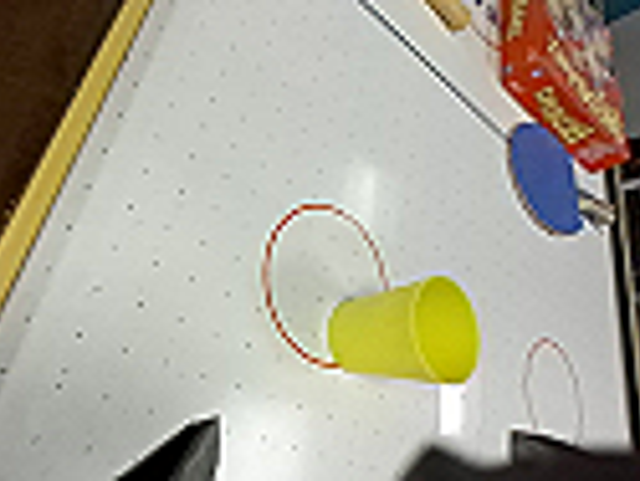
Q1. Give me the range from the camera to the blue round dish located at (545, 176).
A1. 65.0 cm

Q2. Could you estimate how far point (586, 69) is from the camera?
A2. 70.6 cm

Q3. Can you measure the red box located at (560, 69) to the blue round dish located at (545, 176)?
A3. 14.1 cm

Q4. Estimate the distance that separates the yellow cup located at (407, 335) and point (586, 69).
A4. 61.3 cm

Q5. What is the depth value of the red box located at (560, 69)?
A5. 64.0 cm

